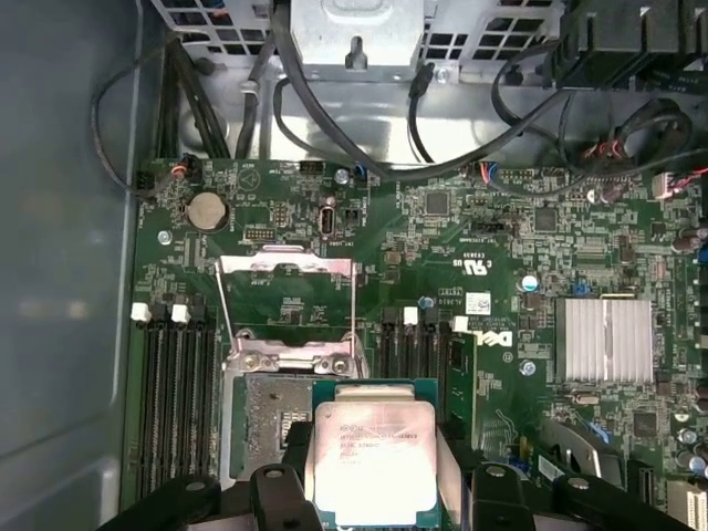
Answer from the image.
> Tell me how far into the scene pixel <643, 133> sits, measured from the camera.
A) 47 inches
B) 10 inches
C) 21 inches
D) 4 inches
B
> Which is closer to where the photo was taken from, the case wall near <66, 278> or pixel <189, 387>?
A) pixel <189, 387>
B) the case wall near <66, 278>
B
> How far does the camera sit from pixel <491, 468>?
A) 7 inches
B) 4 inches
B
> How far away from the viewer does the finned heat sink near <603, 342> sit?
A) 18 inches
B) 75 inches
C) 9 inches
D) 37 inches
C
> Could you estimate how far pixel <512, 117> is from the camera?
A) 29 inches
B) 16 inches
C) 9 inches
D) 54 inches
C
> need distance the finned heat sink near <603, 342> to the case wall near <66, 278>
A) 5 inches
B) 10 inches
B
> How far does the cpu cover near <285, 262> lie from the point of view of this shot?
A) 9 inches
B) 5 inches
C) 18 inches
A
